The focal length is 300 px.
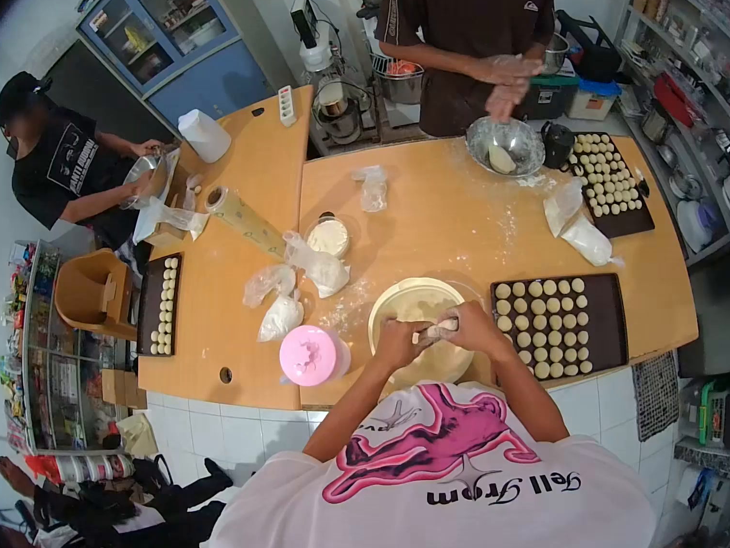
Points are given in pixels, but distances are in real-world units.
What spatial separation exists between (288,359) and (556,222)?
0.706 metres

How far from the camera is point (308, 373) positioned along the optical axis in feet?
1.771

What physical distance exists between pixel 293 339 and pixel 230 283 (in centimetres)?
42.0

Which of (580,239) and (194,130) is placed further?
(194,130)

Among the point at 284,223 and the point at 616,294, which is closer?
the point at 616,294

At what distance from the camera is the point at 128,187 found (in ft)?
2.645

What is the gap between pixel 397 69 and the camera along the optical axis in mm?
1251

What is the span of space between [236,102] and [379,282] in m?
1.580

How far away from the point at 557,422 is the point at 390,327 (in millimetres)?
334

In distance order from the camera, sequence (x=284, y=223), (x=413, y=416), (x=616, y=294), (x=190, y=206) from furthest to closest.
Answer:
(x=190, y=206) > (x=284, y=223) > (x=616, y=294) > (x=413, y=416)

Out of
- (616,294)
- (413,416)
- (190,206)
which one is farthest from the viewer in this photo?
(190,206)

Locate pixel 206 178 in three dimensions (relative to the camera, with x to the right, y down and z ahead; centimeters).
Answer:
(-62.2, -37.1, 99.8)

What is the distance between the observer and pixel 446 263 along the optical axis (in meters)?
0.691

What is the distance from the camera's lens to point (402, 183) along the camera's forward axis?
2.566ft

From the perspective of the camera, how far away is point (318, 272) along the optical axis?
66.8cm

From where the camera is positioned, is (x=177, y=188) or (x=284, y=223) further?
(x=177, y=188)

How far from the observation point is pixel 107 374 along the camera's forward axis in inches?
57.26

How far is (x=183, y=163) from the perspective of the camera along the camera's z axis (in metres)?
0.998

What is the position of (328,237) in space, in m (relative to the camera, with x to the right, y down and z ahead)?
(-0.092, -0.092, 0.751)

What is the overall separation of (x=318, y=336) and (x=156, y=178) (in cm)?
78.2

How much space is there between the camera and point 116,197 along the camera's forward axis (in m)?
0.799

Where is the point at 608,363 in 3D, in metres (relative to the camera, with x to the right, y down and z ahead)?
(0.581, 0.216, 0.506)

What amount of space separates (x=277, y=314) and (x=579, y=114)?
2.187 metres
